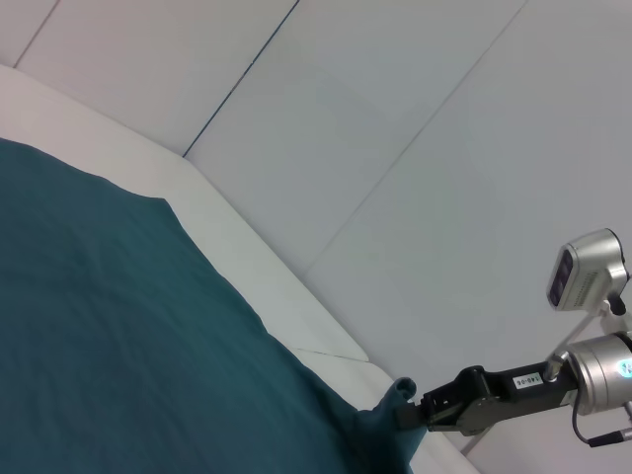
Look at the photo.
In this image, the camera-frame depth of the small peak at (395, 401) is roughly 0.562 meters.
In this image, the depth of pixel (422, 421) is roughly 0.543 meters.
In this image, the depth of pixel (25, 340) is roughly 0.384 meters.
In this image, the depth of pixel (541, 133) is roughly 0.852 meters.
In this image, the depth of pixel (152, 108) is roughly 1.074 meters.
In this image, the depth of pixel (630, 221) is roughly 0.778 meters.
